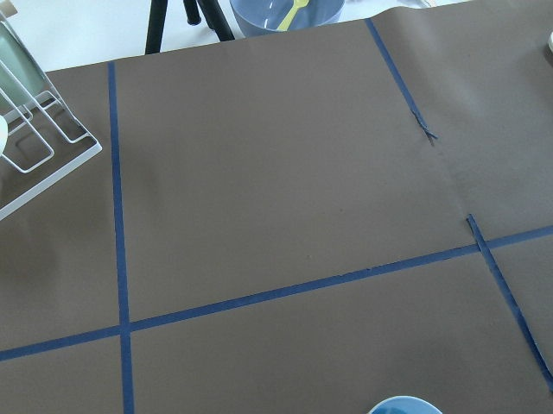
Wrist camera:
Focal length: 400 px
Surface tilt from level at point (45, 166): 4°
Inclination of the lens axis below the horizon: 62°
